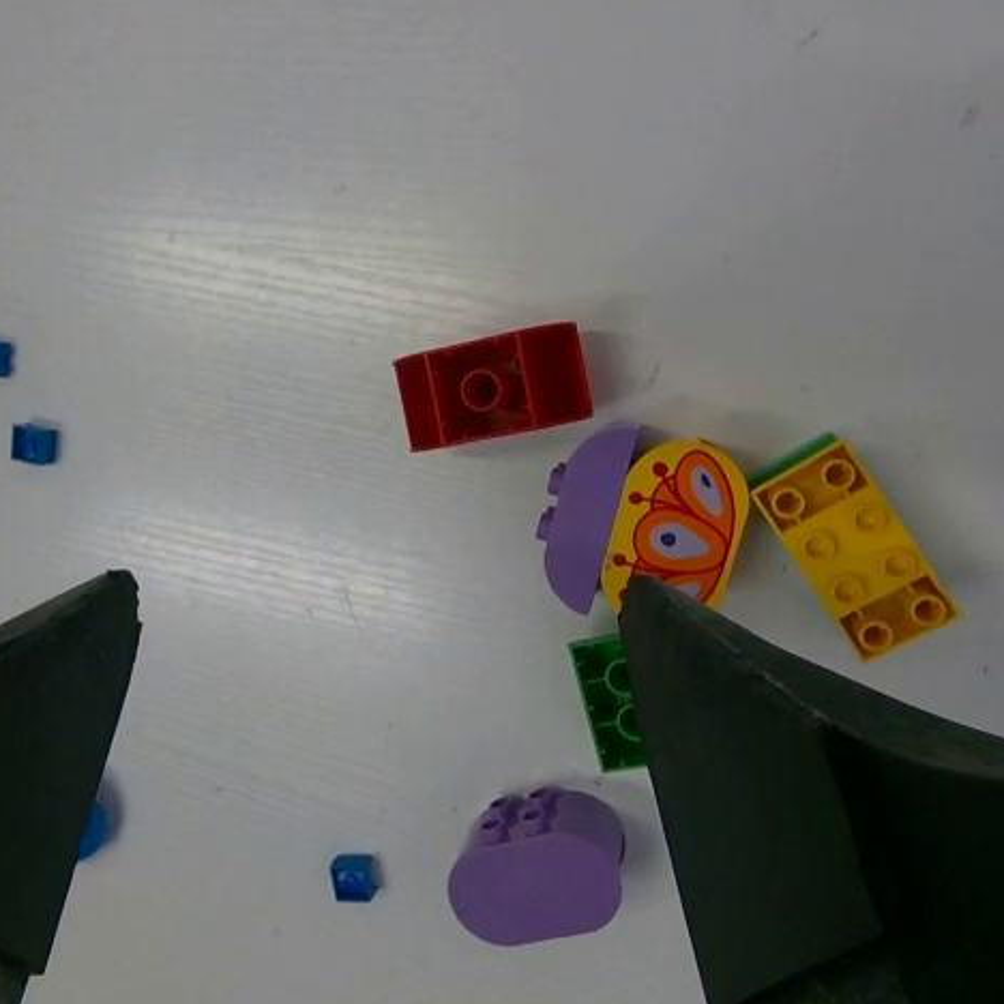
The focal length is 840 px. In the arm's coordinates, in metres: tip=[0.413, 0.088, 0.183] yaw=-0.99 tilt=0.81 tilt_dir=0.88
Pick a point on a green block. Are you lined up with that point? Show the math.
Green block: pixel (599, 657)
Going straight down, the gripper lands at: (533, 488)
Gap right in the image ≈ 0.027 m
Gap up in the image ≈ -0.056 m
Image right, in the arm's axes = (cos(yaw), sin(yaw)) = (cos(-0.99), sin(-0.99)) = (0.549, -0.836)
Image up, in the arm's axes = (-sin(yaw), cos(yaw)) = (0.836, 0.549)
Move = gap right · image right + gap up · image up = 0.027 · (0.549, -0.836) + (-0.056) · (0.836, 0.549) = (-0.032, -0.053) m
Goal = tip + move = (0.413, 0.088) + (-0.032, -0.053) = (0.381, 0.035) m
Distance to move = √((-0.032)² + (-0.053)²) = 0.062 m
Lined up (within 0.02 m)? 0.062 ≥ 0.02, so no
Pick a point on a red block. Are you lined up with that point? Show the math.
Red block: pixel (520, 382)
Going straight down, the gripper lands at: (533, 488)
Gap right in the image ≈ 0.001 m
Gap up in the image ≈ 0.038 m
Image right, in the arm's axes = (cos(yaw), sin(yaw)) = (cos(-0.99), sin(-0.99)) = (0.549, -0.836)
Image up, in the arm's axes = (-sin(yaw), cos(yaw)) = (0.836, 0.549)
Move = gap right · image right + gap up · image up = 0.001 · (0.549, -0.836) + 0.038 · (0.836, 0.549) = (0.032, 0.020) m
Goal = tip + move = (0.413, 0.088) + (0.032, 0.020) = (0.445, 0.108) m
Distance to move = √(0.032² + 0.020²) = 0.038 m
Lined up (within 0.02 m)? 0.038 ≥ 0.02, so no
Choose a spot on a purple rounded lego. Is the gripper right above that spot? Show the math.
Purple rounded lego: pixel (539, 867)
Going straight down, the gripper lands at: (533, 488)
Gap right in the image ≈ 0.010 m
Gap up in the image ≈ -0.131 m
Image right, in the arm's axes = (cos(yaw), sin(yaw)) = (cos(-0.99), sin(-0.99)) = (0.549, -0.836)
Image up, in the arm's axes = (-sin(yaw), cos(yaw)) = (0.836, 0.549)
Move = gap right · image right + gap up · image up = 0.010 · (0.549, -0.836) + (-0.131) · (0.836, 0.549) = (-0.104, -0.080) m
Goal = tip + move = (0.413, 0.088) + (-0.104, -0.080) = (0.309, 0.008) m
Distance to move = √((-0.104)² + (-0.080)²) = 0.131 m
Lined up (within 0.02 m)? 0.131 ≥ 0.02, so no
